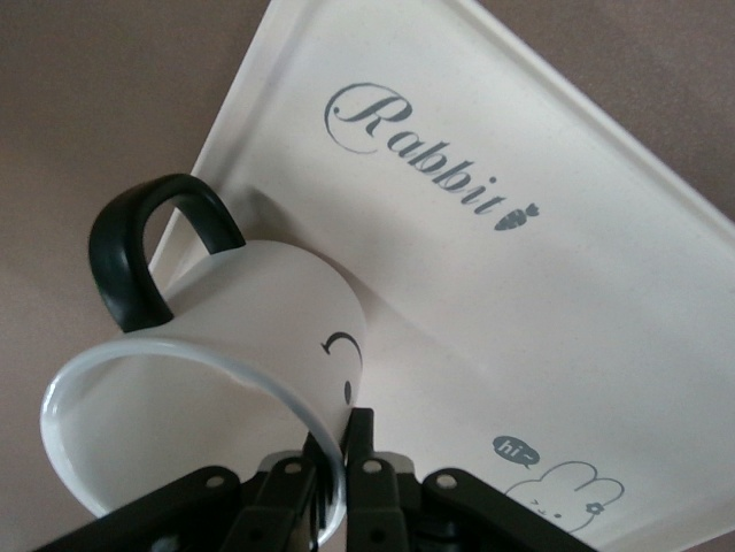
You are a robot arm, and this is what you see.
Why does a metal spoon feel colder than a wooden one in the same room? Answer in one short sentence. Metal conducts heat away from your hand faster than wood does.
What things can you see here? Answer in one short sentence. I can see a mug, a tray with printed lettering and a bunny drawing, and the gripper's jaws, all above a plain brownish surface.
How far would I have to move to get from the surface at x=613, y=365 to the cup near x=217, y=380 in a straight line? approx. 17.6 cm
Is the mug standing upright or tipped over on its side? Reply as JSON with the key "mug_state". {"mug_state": "tipped over on its side"}
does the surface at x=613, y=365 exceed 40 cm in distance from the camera no
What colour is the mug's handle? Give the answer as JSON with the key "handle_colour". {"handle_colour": "black"}
